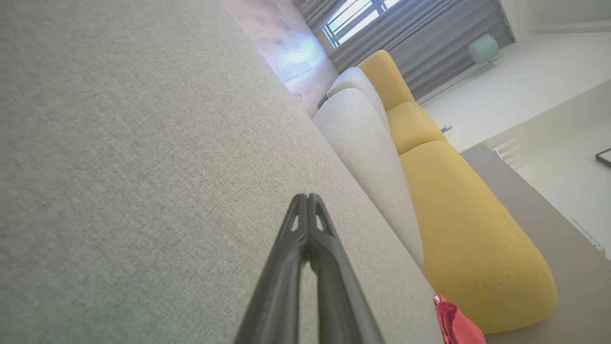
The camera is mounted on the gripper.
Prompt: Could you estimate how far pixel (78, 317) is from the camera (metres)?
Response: 0.097 m

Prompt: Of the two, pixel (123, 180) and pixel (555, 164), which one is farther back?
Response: pixel (555, 164)

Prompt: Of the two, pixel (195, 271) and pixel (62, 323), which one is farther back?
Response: pixel (195, 271)

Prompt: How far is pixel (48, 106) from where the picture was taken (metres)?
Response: 0.121 m

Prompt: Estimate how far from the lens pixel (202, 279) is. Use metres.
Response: 0.148 m

